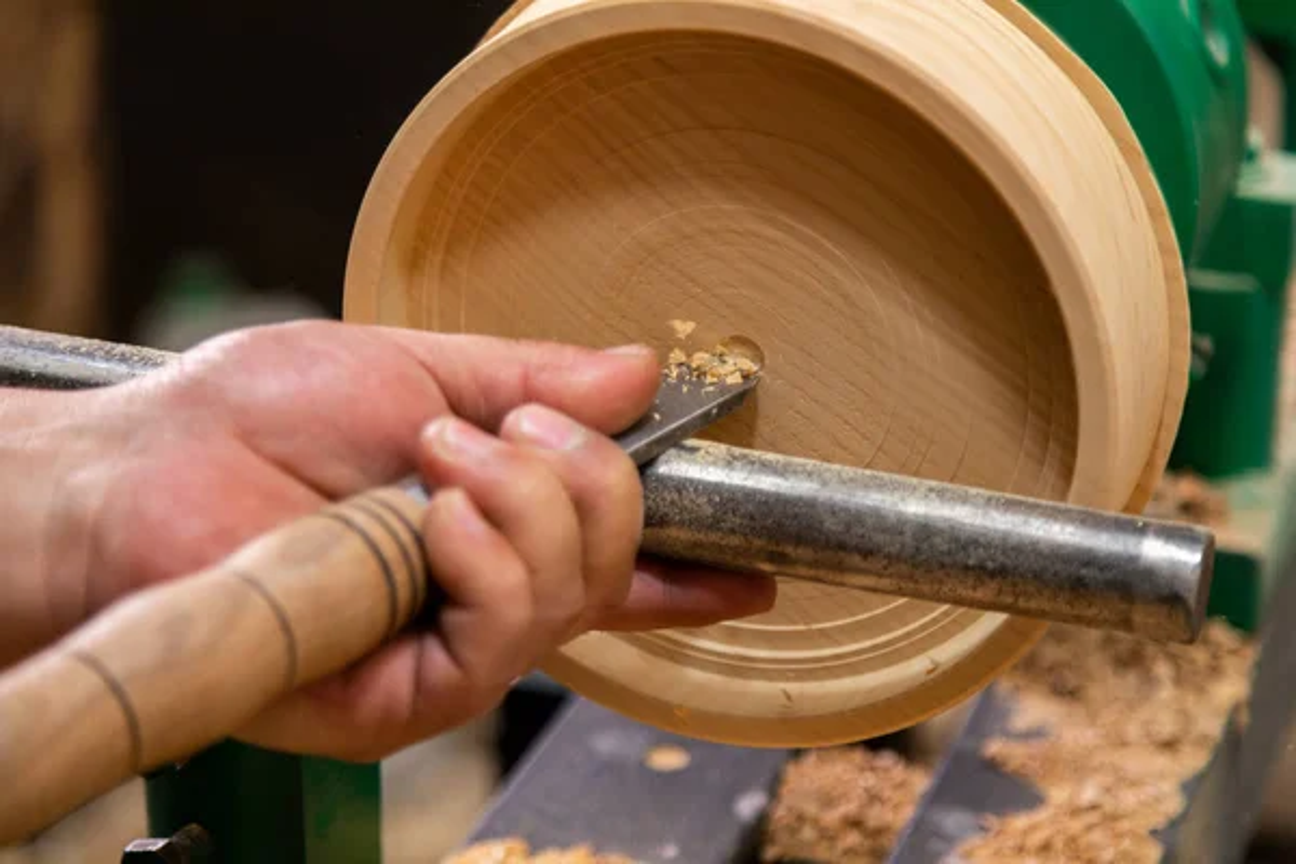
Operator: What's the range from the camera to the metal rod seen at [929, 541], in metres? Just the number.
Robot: 0.605
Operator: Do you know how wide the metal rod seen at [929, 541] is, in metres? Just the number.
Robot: 0.027
